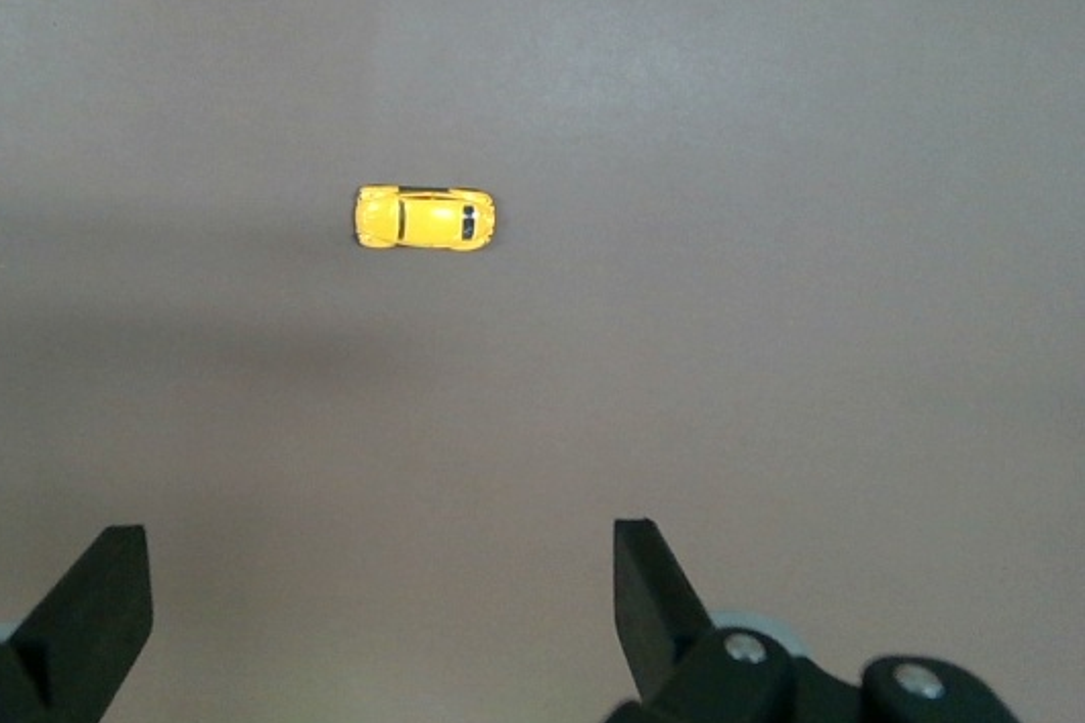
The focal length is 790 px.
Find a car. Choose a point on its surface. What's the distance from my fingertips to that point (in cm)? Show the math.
Where the fingertips would meet: pixel (383, 534), depth ~ 16.4 cm
Car: pixel (426, 215), depth ~ 57.9 cm
Ahead = object depth - fingertip depth = 57.9 - 16.4 = 41.5 cm
Right of the fingertips ~ 0.3 cm
Down from the fingertips ~ -8.2 cm
Distance = sqrt(ahead**2 + right**2 + down**2) = sqrt(41.5**2 + 0.3**2 + (-8.2)**2) = 42.3 cm
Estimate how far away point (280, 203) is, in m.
0.618
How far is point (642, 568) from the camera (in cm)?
13.3
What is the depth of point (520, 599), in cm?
66.0
